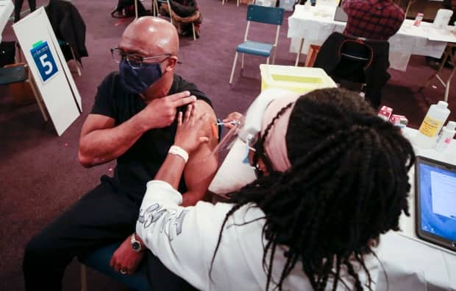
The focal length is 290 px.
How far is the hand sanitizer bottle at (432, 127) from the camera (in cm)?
134.3
